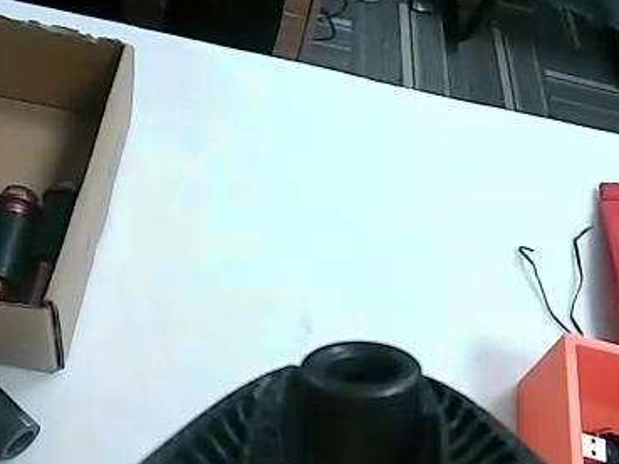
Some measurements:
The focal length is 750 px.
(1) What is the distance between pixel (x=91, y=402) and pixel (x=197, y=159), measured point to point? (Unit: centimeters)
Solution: Approximately 14.5 cm.
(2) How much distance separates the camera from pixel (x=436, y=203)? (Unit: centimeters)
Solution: Approximately 42.1 cm.
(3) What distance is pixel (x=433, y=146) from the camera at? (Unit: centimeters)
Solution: Approximately 44.8 cm.
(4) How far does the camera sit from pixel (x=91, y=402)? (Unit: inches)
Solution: Approximately 12.4 in.
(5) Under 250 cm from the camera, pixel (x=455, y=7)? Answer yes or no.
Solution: Yes.
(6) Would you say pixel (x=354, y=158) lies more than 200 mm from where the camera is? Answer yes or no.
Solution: Yes.
